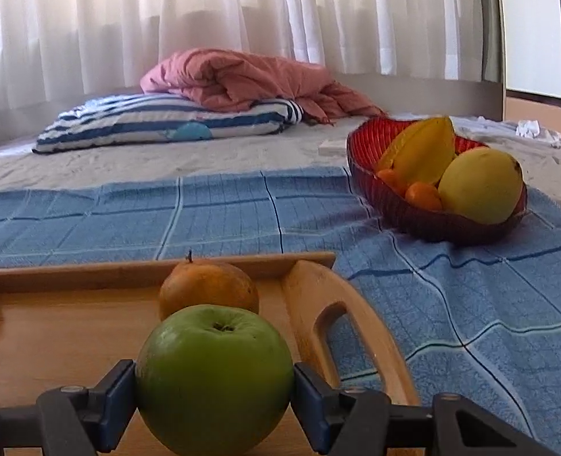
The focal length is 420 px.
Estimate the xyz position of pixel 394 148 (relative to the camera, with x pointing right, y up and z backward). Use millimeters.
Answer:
(130, 90, -468)

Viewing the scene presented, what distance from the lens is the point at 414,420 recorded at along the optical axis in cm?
8.5

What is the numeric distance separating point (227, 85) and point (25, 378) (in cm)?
95.6

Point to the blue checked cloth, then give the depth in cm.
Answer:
(507, 313), 26.7 cm

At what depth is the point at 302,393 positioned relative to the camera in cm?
11.1

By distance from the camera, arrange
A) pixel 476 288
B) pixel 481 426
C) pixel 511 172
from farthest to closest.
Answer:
1. pixel 511 172
2. pixel 476 288
3. pixel 481 426

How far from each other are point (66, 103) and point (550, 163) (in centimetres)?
158.7

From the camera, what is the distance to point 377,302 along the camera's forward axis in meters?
0.28

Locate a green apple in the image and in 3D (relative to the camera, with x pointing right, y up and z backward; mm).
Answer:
(214,381), at (-17, -40, -107)

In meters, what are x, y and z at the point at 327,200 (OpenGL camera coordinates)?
(0.055, 0.032, -0.501)

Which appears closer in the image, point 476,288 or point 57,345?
point 57,345

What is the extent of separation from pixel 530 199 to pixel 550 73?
1.01m

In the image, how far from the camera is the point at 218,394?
0.11 metres

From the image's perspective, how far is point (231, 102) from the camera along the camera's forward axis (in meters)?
1.04

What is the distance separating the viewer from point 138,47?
1.45 m

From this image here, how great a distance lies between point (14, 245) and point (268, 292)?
0.936ft

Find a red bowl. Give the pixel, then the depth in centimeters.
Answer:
[439, 219], 38.7 centimeters

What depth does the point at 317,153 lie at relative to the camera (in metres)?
0.83

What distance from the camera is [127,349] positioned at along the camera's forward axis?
22.7 centimetres

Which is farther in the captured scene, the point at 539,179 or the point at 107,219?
the point at 539,179
